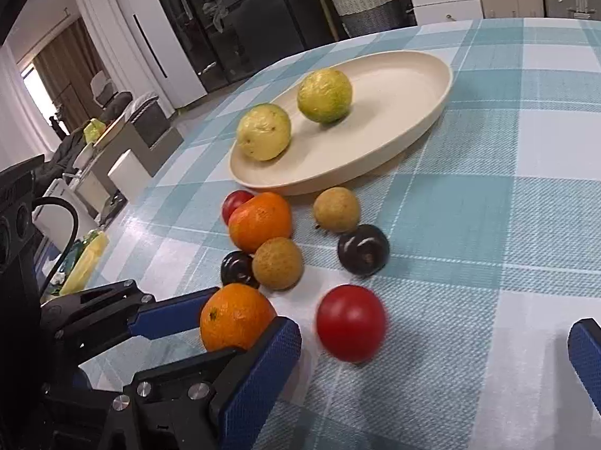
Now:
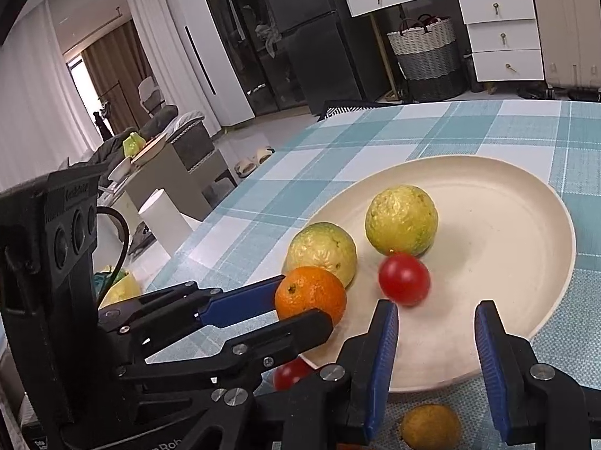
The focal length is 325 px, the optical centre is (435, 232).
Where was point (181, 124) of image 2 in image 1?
[137, 106]
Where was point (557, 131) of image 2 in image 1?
[464, 38]
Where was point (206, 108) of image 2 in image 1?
[159, 91]
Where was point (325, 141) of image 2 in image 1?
[271, 78]
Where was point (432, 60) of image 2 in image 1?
[375, 17]
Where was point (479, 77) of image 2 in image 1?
hidden
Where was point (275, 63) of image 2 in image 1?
[223, 38]
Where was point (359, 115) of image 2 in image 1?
[301, 56]
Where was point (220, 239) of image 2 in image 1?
[183, 164]
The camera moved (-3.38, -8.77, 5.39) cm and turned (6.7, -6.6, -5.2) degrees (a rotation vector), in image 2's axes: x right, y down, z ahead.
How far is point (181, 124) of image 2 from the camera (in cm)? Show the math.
In image 1: (137, 106)
Lens distortion: too large to triangulate
Estimated depth ≈ 122.2 cm
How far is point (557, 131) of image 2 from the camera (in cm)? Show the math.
In image 1: (464, 38)
Lens distortion: too large to triangulate
Estimated depth ≈ 32.5 cm
